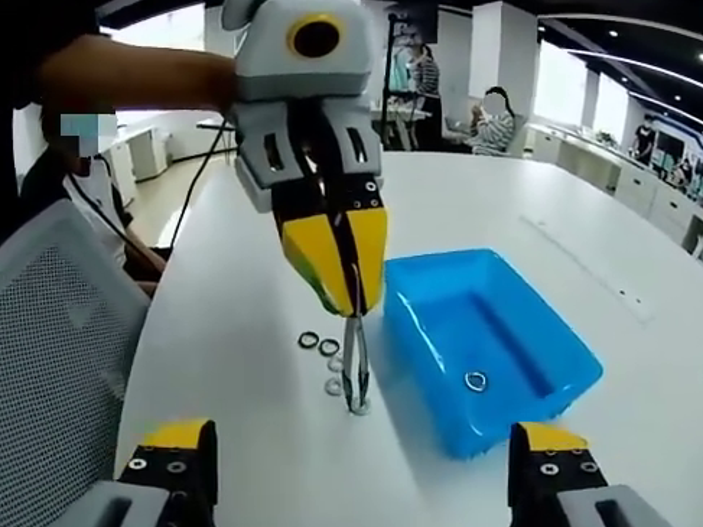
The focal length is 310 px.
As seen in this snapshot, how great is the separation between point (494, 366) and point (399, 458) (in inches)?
4.46

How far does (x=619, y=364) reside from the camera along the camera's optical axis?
0.685 ft

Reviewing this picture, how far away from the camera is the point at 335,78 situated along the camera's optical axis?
0.15m

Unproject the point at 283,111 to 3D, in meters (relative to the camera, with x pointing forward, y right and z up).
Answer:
(0.154, -0.038, 0.085)

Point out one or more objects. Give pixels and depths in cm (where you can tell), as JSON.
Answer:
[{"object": "blue container", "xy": [537, 340], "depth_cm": 21.7}, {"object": "mesh chair", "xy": [19, 386]}]

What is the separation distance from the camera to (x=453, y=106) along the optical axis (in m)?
3.54

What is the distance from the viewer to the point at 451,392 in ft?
0.52

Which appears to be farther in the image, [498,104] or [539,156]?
[539,156]

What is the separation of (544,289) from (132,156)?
14.346 ft

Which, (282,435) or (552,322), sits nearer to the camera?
(282,435)

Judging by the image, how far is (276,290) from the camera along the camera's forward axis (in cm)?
30.8

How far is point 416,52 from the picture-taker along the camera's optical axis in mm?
1639

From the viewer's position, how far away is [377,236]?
0.14 meters

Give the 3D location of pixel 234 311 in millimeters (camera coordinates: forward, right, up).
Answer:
(282, -115, -45)

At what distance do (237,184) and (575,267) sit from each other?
25.39 inches

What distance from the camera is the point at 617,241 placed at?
1.461ft

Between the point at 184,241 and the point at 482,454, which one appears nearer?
the point at 482,454

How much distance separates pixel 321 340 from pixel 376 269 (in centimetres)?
13.5
